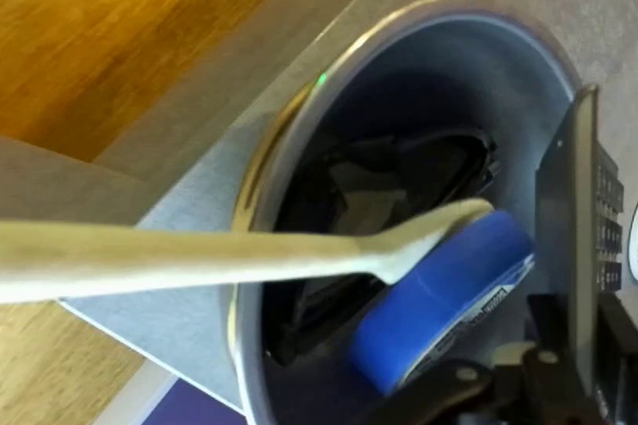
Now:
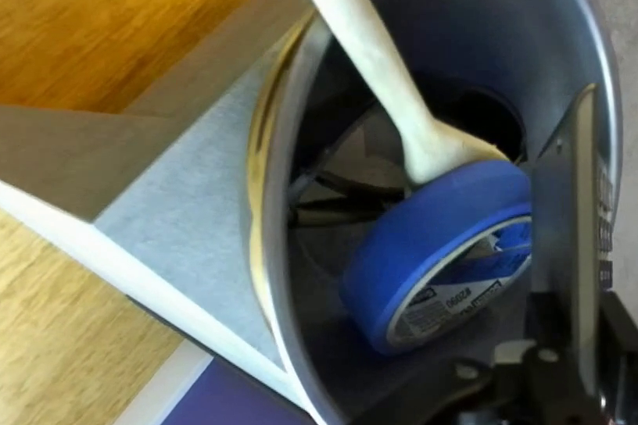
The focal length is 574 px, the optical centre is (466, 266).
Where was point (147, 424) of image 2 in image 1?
[127, 424]
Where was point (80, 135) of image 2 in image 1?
[53, 183]
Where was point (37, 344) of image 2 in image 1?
[13, 345]
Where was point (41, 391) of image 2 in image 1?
[18, 392]
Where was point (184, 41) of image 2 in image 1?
[163, 38]
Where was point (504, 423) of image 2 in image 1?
on the gripper
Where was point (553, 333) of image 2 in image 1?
on the gripper
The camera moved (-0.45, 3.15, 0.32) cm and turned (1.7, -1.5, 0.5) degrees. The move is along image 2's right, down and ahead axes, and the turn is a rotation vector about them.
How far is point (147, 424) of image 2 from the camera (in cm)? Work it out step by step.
In image 1: (127, 424)
Lens distortion: small
Corrected for the turn = (127, 424) rotated by (-1.7, 1.5, -0.5) degrees = (146, 443)
Parallax in y = 443 - 424 = 19 px
Pixels from centre = 443 - 266 = 177 px
Depth = (focal length × move down - pixels from centre × move ahead) / parallax = (574 × 3.15 - 177 × 0.32) / 19 = (1808.1 - 56.64) / 19 = 1751.46 / 19 = 92.2 cm
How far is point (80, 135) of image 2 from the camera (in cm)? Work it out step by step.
In image 1: (53, 183)
Lens distortion: small
Corrected for the turn = (53, 183) rotated by (-1.7, 1.5, -0.5) degrees = (76, 205)
Parallax in y = 205 - 135 = 70 px
Pixels from centre = 205 - 266 = -61 px
Depth = (focal length × move down - pixels from centre × move ahead) / parallax = (574 × 3.15 - (-61) × 0.32) / 70 = (1808.1 - (-19.52)) / 70 = 1827.62 / 70 = 26.1 cm
